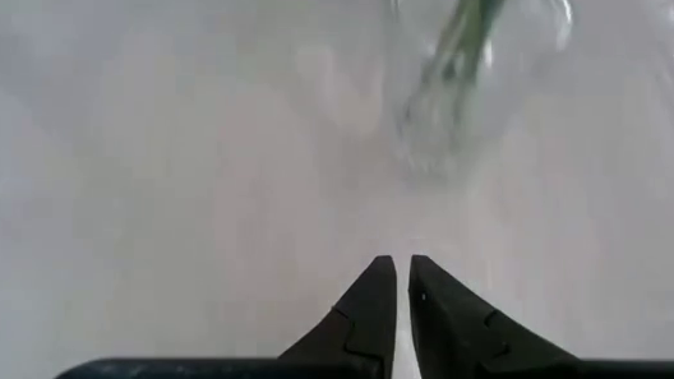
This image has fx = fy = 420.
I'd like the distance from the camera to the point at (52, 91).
Around 21.9 centimeters.
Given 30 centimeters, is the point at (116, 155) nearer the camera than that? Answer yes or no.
yes
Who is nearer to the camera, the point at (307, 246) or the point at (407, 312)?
Closer: the point at (407, 312)
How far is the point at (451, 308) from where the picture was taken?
Roughly 7.2 centimeters from the viewpoint.
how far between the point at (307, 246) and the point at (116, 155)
Just about 10.2 centimeters.
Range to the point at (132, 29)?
24.2 centimeters, roughly.
